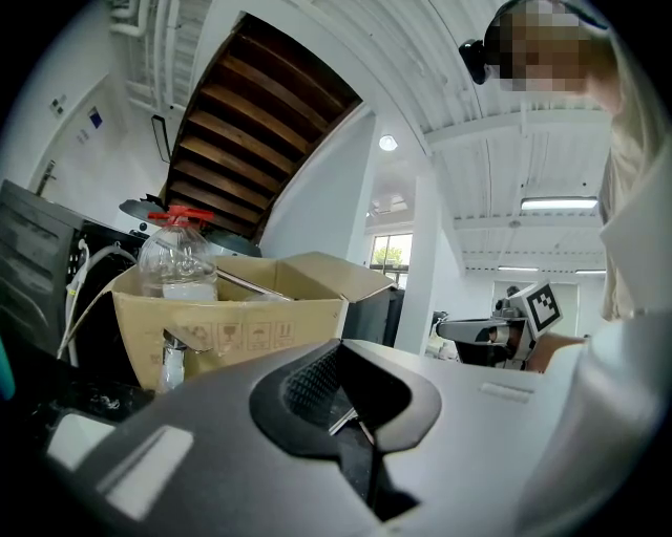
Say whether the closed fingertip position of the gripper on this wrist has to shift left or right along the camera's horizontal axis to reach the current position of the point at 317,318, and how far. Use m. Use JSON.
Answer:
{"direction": "left", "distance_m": 0.059}

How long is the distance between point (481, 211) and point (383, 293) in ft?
7.88

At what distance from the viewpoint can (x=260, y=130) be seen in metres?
1.09

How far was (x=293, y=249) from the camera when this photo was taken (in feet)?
4.23

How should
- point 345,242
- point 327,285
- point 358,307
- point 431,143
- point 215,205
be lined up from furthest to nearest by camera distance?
point 215,205 → point 431,143 → point 358,307 → point 345,242 → point 327,285

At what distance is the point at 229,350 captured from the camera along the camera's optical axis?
26.9 centimetres

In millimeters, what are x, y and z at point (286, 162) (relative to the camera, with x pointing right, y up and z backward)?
(-528, 1077, -1410)

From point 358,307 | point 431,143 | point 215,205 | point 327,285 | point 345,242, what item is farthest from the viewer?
point 215,205

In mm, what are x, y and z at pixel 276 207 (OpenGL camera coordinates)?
(-865, 848, -2089)

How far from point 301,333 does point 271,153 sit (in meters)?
1.68

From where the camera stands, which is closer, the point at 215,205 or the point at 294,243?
the point at 294,243

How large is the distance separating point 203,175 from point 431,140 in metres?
2.35

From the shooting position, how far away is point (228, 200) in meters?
1.59

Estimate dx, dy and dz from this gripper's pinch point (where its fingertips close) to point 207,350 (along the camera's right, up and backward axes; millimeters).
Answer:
(-269, -116, -132)

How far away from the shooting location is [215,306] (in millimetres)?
248

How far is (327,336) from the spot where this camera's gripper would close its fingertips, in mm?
342

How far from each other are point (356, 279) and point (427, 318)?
988 millimetres

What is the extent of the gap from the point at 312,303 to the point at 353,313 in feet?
2.20

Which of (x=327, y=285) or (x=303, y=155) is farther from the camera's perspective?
(x=303, y=155)

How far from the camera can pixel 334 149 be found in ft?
4.39

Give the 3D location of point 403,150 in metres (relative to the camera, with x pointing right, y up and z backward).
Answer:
(0.659, 1.162, -1.304)

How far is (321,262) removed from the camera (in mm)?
762

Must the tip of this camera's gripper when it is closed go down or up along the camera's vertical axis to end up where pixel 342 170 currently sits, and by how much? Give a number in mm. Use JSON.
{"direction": "up", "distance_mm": 790}

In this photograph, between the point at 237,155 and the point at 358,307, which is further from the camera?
the point at 237,155

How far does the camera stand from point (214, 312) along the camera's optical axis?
0.25 meters

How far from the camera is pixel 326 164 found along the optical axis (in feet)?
4.46

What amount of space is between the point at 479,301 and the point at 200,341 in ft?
17.28
